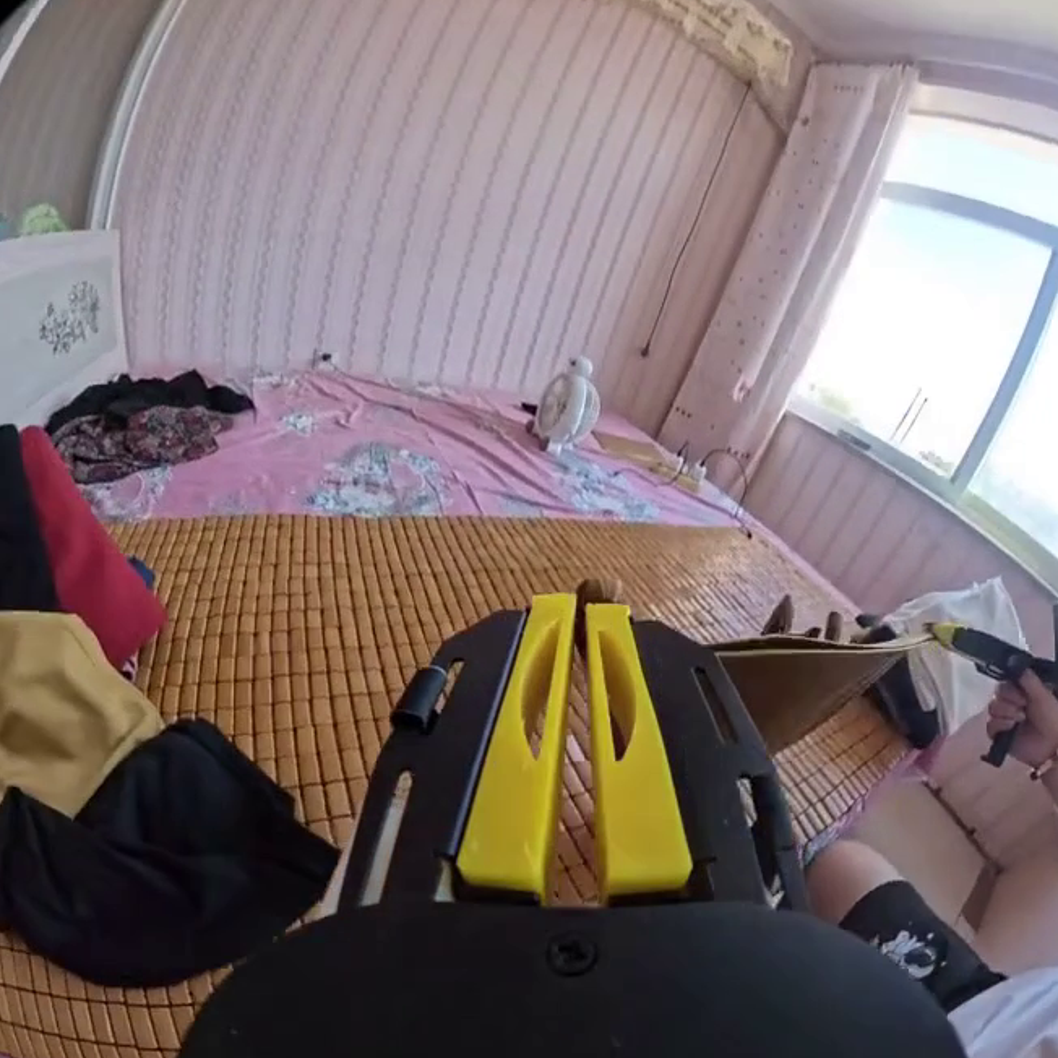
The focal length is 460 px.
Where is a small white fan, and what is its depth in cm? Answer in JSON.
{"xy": [570, 403], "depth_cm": 137.0}
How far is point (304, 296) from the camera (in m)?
1.25
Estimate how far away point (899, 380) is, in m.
1.64
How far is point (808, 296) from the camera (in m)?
1.60
